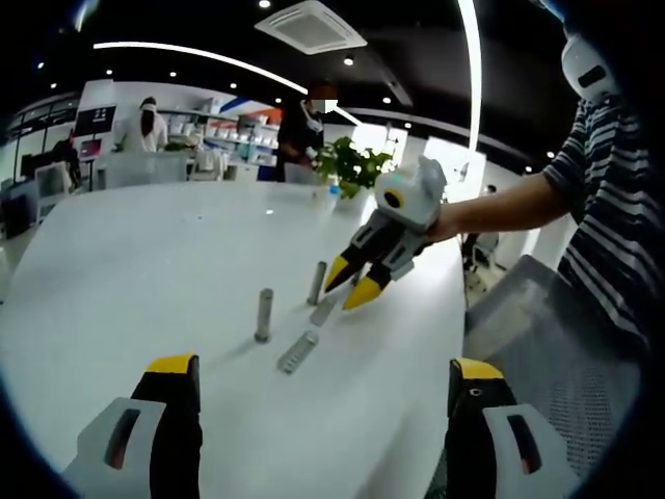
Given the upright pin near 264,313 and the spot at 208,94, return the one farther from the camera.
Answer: The spot at 208,94
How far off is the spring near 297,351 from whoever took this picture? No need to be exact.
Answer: Around 20 centimetres
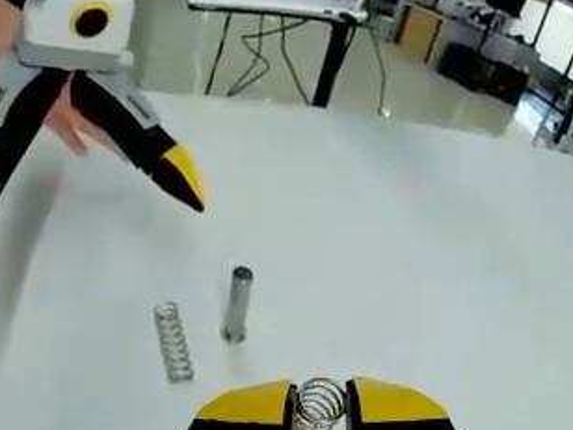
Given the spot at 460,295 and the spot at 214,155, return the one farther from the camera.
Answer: The spot at 214,155
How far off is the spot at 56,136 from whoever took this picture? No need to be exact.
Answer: Around 38 centimetres
